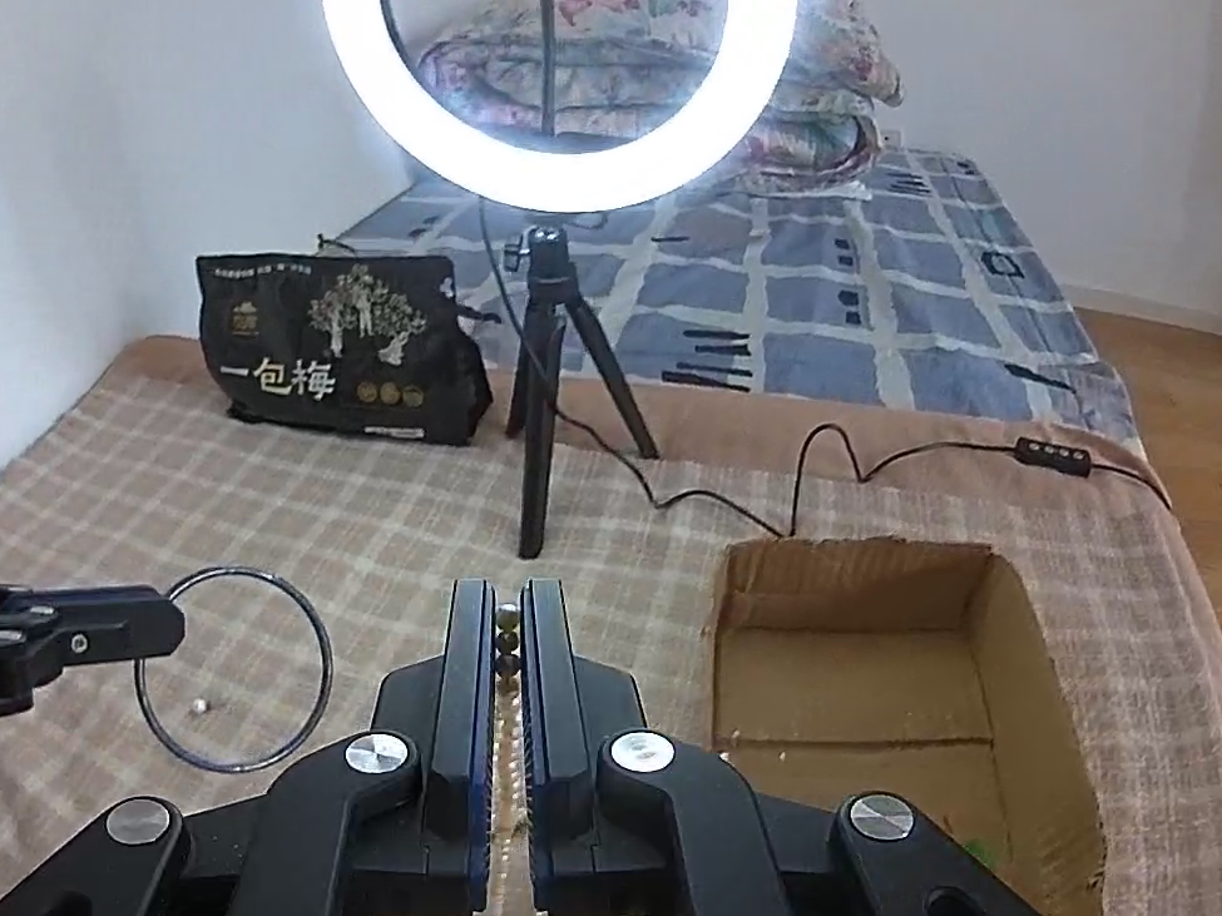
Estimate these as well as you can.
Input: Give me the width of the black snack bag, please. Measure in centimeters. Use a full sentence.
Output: The black snack bag measures 14.1 cm across.
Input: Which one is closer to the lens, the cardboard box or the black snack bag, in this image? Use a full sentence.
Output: Looking at the cardboard box and the black snack bag, what sits nearer the lens is the cardboard box.
